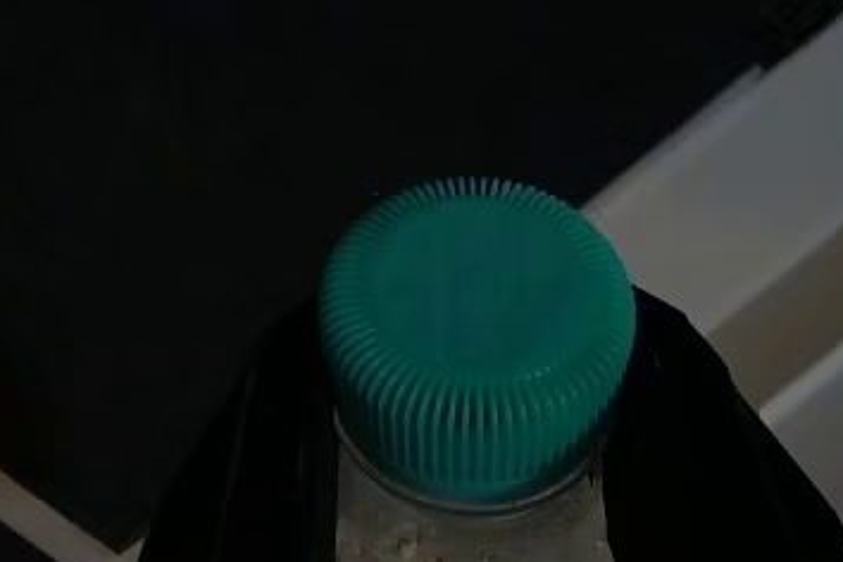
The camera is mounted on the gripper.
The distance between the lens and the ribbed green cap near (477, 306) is 3.4 inches.
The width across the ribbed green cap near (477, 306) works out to 1.1 inches.
